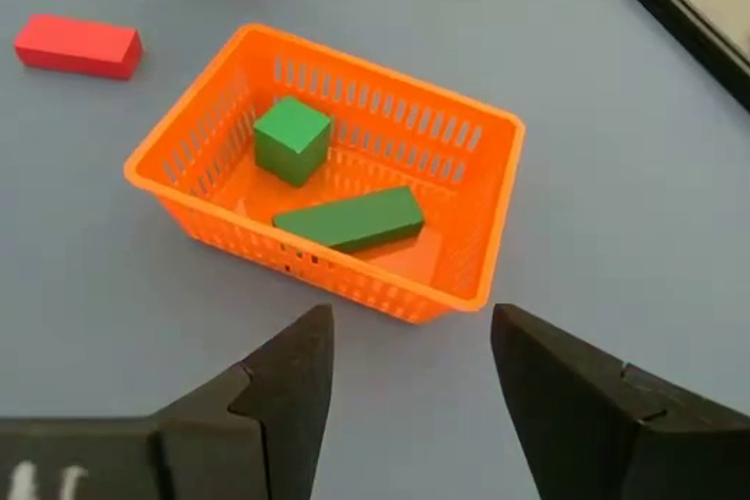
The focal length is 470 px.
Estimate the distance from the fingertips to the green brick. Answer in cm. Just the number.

12.1

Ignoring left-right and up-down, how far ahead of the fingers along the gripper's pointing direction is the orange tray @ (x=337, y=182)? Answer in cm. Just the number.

15.5

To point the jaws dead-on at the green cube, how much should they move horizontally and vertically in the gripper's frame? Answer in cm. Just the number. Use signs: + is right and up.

-4.8, +2.4

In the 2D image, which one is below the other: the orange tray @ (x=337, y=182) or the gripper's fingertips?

the gripper's fingertips

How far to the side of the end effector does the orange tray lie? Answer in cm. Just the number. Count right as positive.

-2.7

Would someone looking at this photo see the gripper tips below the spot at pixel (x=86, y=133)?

yes

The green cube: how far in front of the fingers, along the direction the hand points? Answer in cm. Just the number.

13.8

